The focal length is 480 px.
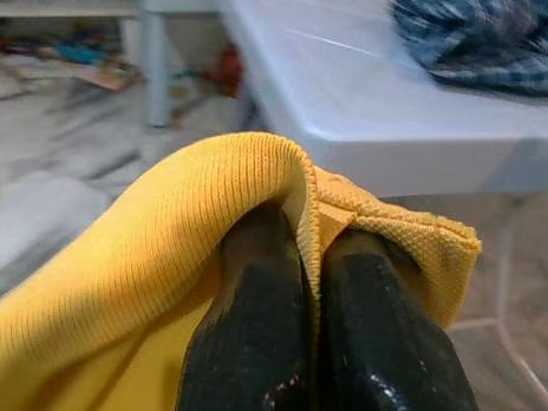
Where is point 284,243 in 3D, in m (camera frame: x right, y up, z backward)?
(0.002, -0.006, -0.075)

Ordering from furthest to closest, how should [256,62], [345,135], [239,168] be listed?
[256,62] → [345,135] → [239,168]

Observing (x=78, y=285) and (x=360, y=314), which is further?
(x=78, y=285)

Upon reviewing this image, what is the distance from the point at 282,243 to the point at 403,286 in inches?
0.76

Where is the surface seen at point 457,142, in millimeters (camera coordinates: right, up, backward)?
(130, 45, -341)

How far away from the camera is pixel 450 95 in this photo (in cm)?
39.6

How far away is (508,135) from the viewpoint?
0.345m

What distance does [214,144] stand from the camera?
0.087 meters

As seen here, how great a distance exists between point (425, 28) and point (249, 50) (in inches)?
6.72

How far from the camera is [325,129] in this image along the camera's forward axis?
331mm

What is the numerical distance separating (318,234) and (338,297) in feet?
0.044

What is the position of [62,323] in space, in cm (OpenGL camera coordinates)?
(-3.9, -2.2, -8.7)

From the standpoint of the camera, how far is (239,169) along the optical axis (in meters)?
0.083

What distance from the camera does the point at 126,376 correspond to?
10.3cm

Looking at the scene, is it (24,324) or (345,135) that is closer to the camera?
(24,324)

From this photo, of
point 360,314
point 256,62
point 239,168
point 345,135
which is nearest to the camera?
point 360,314

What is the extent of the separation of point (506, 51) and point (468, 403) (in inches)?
15.67

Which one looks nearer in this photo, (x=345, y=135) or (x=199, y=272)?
(x=199, y=272)

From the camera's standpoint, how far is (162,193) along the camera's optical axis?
0.292 feet

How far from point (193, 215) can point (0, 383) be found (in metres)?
0.052

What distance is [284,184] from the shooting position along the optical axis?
3.26 inches

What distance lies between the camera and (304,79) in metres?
0.398
